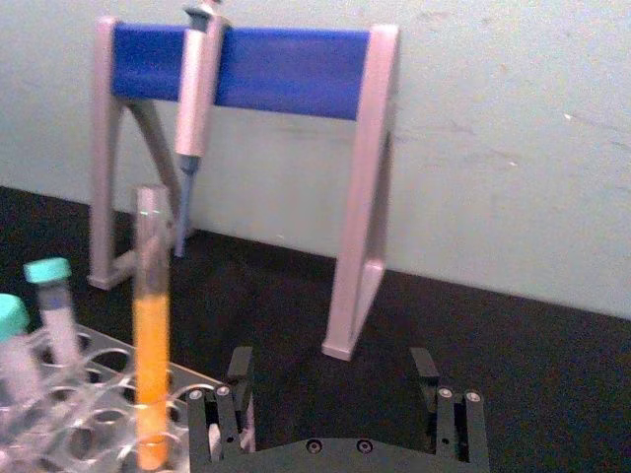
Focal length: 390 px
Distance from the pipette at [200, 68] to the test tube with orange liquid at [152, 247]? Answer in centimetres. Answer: 17.9
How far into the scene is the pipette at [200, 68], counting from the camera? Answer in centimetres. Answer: 32.1
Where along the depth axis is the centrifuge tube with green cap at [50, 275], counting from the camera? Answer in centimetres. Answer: 24.2
